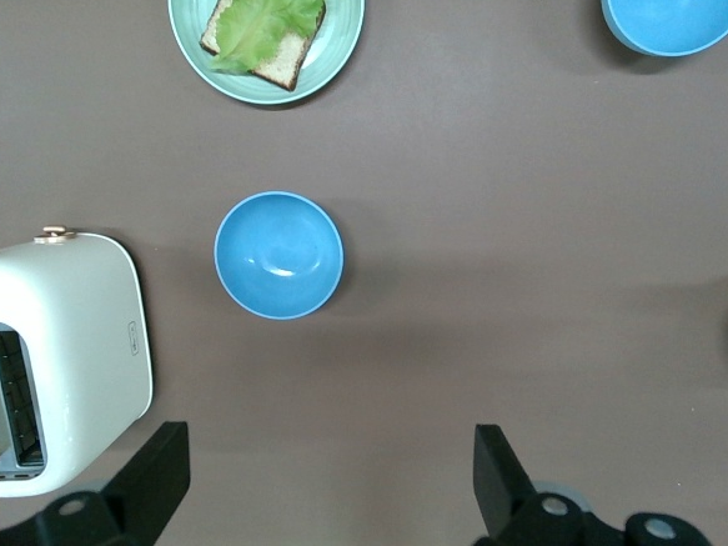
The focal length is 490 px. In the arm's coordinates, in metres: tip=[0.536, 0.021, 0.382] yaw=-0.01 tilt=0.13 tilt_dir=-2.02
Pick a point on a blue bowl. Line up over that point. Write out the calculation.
Blue bowl: pixel (279, 253)
Going straight down, the gripper lands at: (375, 235)
Offset right in the picture ~ -0.107 m
Offset up in the picture ~ -0.017 m
Picture right, in the arm's axes = (cos(yaw), sin(yaw)) = (cos(-0.01), sin(-0.01)) = (1.000, -0.010)
Picture up, in the arm's axes = (-sin(yaw), cos(yaw)) = (0.010, 1.000)
Move = offset right * picture right + offset up * picture up = -0.107 * (1.000, -0.010) + (-0.017) * (0.010, 1.000) = (-0.107, -0.016) m
New position = tip + move = (0.536, 0.021) + (-0.107, -0.016) = (0.429, 0.005) m
Length of the move = sqrt((-0.107)**2 + (-0.016)**2) = 0.108 m
Lined up before the move (within 0.02 m)? 0.108 >= 0.02, so no
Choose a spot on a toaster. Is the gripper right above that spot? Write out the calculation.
Toaster: pixel (54, 324)
Going straight down, the gripper lands at: (375, 235)
Offset right in the picture ~ -0.272 m
Offset up in the picture ~ -0.048 m
Picture right, in the arm's axes = (cos(yaw), sin(yaw)) = (cos(-0.01), sin(-0.01)) = (1.000, -0.010)
Picture up, in the arm's axes = (-sin(yaw), cos(yaw)) = (0.010, 1.000)
Move = offset right * picture right + offset up * picture up = -0.272 * (1.000, -0.010) + (-0.048) * (0.010, 1.000) = (-0.272, -0.045) m
New position = tip + move = (0.536, 0.021) + (-0.272, -0.045) = (0.264, -0.024) m
Length of the move = sqrt((-0.272)**2 + (-0.045)**2) = 0.276 m
Lined up (within 0.02 m)? 0.276 >= 0.02, so no
